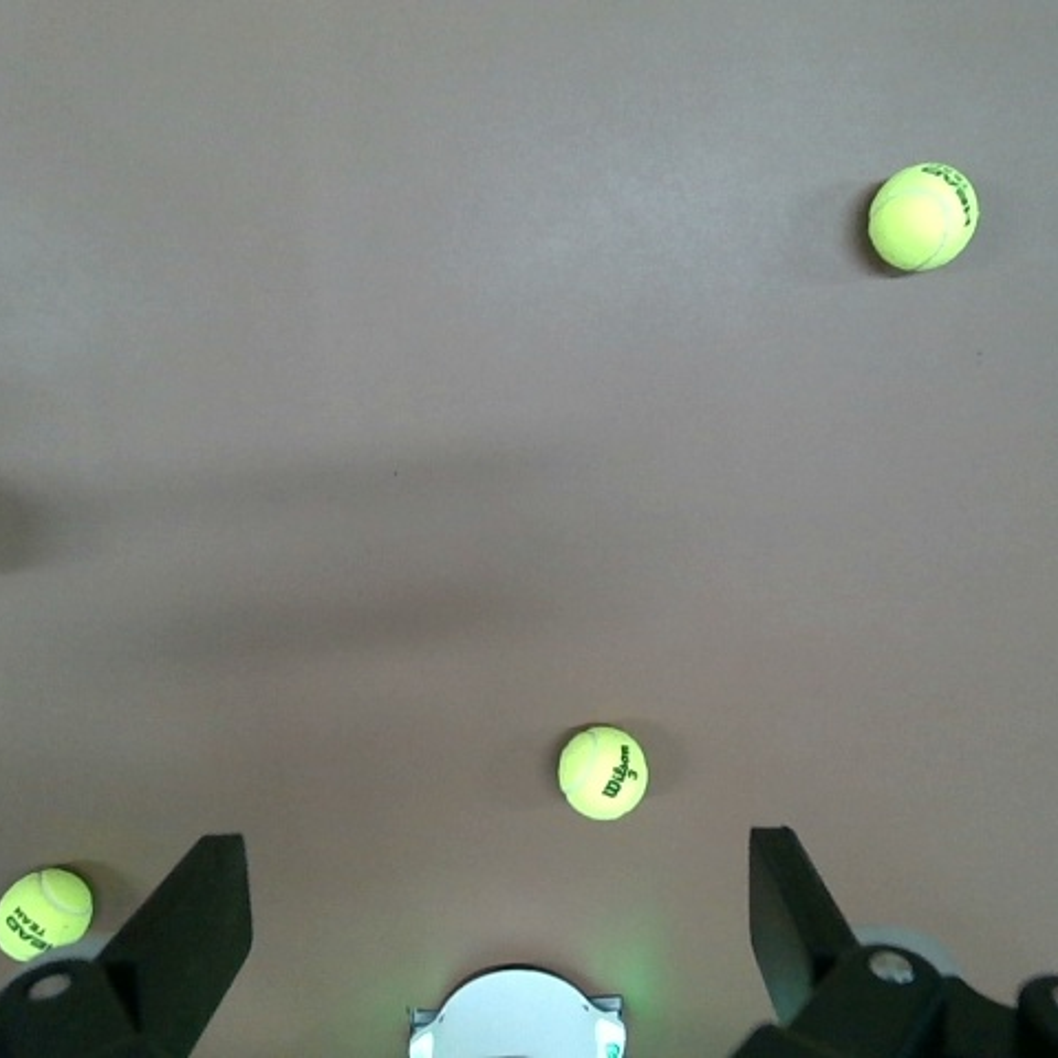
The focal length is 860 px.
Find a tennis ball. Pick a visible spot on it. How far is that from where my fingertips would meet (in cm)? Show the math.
Where the fingertips would meet: pixel (500, 843), depth ~ 16.4 cm
Tennis ball: pixel (926, 210), depth ~ 53.7 cm
Forward = object depth - fingertip depth = 53.7 - 16.4 = 37.3 cm
Right of the fingertips ~ 24.5 cm
Down from the fingertips ~ -26.4 cm
Total distance = sqrt(forward**2 + right**2 + down**2) = sqrt(37.3**2 + 24.5**2 + (-26.4)**2) = 51.9 cm
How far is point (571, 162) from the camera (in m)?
0.570
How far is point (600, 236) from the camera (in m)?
0.583
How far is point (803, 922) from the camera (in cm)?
11.7
